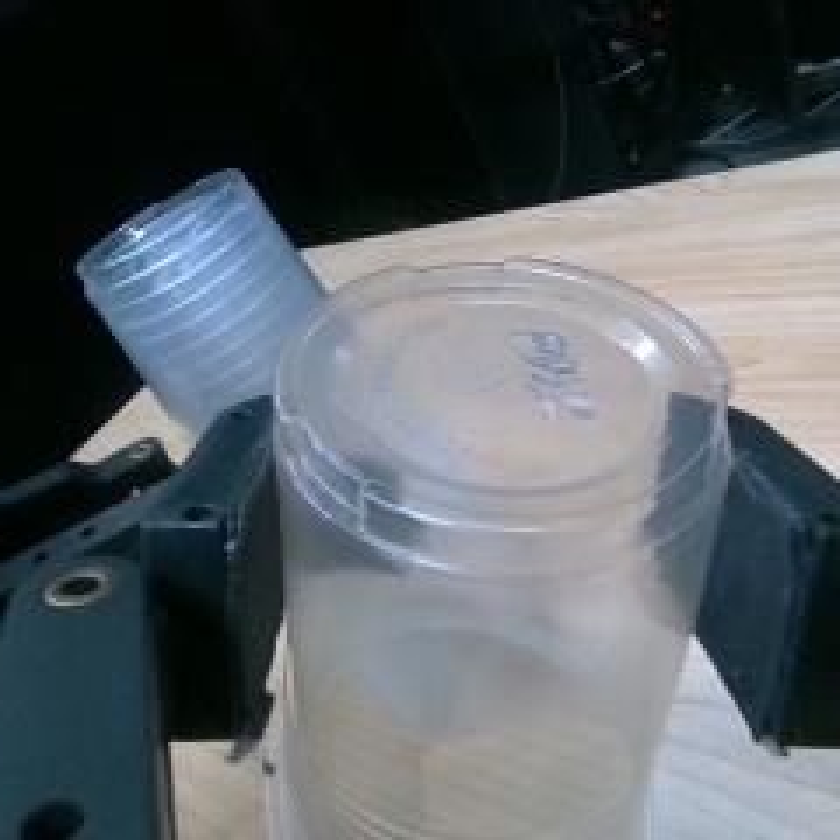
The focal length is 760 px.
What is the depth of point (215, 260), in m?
0.180
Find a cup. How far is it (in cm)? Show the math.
Position in the image: (197, 278)
Opposite edges: (127, 355), (288, 243)
Size in the image = √((288 - 127)² + (355 - 243)²) = 196 px
Real size ≈ 4.9 cm
Depth = focal length × real size / size in the image = 760 × 4.9 / 196 = 19.0 cm
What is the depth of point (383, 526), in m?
0.070
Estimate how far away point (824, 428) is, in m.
0.282
